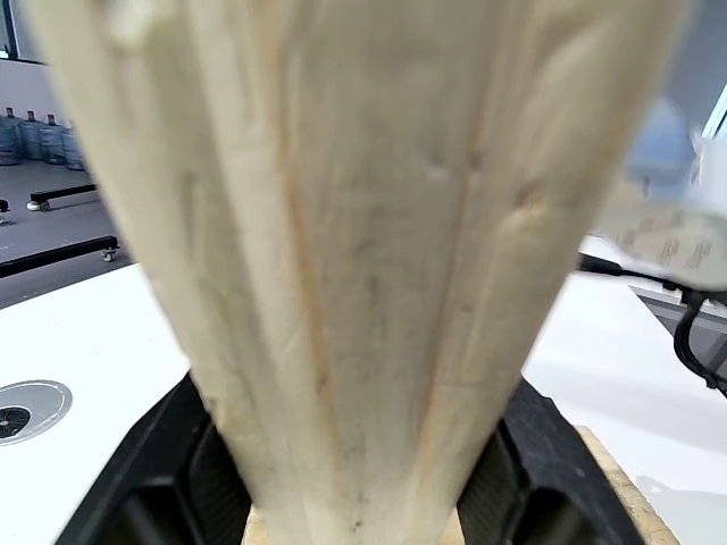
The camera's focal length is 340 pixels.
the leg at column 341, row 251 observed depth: 58 millimeters.
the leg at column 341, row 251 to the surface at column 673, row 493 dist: 359 millimeters.
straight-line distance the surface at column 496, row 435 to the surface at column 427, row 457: 13 millimeters.
